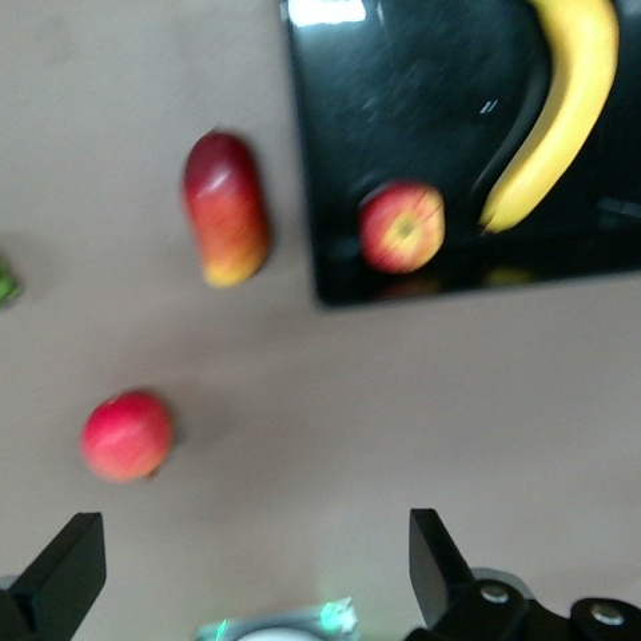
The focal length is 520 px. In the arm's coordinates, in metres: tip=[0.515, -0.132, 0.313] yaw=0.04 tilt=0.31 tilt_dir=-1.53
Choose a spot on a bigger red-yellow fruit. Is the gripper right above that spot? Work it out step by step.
Bigger red-yellow fruit: pixel (222, 192)
Going straight down, the gripper lands at: (278, 257)
Offset right in the image ≈ -0.038 m
Offset up in the image ≈ 0.066 m
Image right, in the arm's axes = (cos(yaw), sin(yaw)) = (cos(0.04), sin(0.04)) = (0.999, 0.040)
Image up, in the arm's axes = (-sin(yaw), cos(yaw)) = (-0.040, 0.999)
Move = offset right · image right + offset up · image up = -0.038 · (0.999, 0.040) + 0.066 · (-0.040, 0.999) = (-0.041, 0.064) m
Goal = tip + move = (0.515, -0.132) + (-0.041, 0.064) = (0.474, -0.068) m
Distance to move = √((-0.041)² + 0.064²) = 0.076 m
Lined up (within 0.02 m)? 0.076 ≥ 0.02, so no
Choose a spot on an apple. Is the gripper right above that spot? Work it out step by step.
Apple: pixel (402, 219)
Going straight down, the gripper lands at: (278, 257)
Offset right in the image ≈ 0.096 m
Offset up in the image ≈ 0.043 m
Image right, in the arm's axes = (cos(yaw), sin(yaw)) = (cos(0.04), sin(0.04)) = (0.999, 0.040)
Image up, in the arm's axes = (-sin(yaw), cos(yaw)) = (-0.040, 0.999)
Move = offset right · image right + offset up · image up = 0.096 · (0.999, 0.040) + 0.043 · (-0.040, 0.999) = (0.094, 0.047) m
Goal = tip + move = (0.515, -0.132) + (0.094, 0.047) = (0.609, -0.085) m
Distance to move = √(0.094² + 0.047²) = 0.105 m
Lined up (within 0.02 m)? 0.105 ≥ 0.02, so no
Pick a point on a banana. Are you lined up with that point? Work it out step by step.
Banana: pixel (580, 27)
Going straight down, the gripper lands at: (278, 257)
Offset right in the image ≈ 0.223 m
Offset up in the image ≈ 0.172 m
Image right, in the arm's axes = (cos(yaw), sin(yaw)) = (cos(0.04), sin(0.04)) = (0.999, 0.040)
Image up, in the arm's axes = (-sin(yaw), cos(yaw)) = (-0.040, 0.999)
Move = offset right · image right + offset up · image up = 0.223 · (0.999, 0.040) + 0.172 · (-0.040, 0.999) = (0.216, 0.181) m
Goal = tip + move = (0.515, -0.132) + (0.216, 0.181) = (0.731, 0.049) m
Distance to move = √(0.216² + 0.181²) = 0.282 m
Lined up (within 0.02 m)? 0.282 ≥ 0.02, so no
